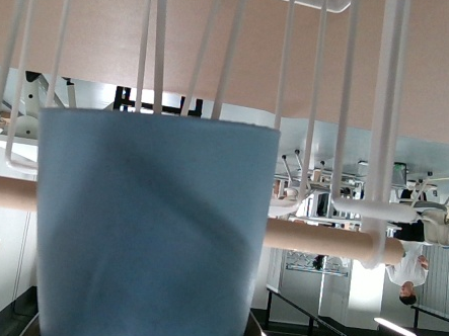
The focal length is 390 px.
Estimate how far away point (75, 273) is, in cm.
11.1
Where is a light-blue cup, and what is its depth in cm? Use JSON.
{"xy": [153, 201], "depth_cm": 10.3}
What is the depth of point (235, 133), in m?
0.102
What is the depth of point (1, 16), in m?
0.385
